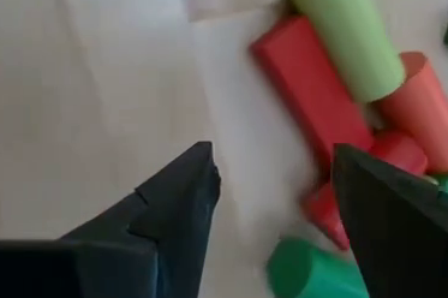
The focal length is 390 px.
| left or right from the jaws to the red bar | Right. |
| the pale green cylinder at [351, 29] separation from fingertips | 81 millimetres. |
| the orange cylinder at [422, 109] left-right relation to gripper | Right. |
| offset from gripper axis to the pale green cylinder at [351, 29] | 36 millimetres right and 23 millimetres up. |
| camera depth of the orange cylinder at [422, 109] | 187 millimetres. |
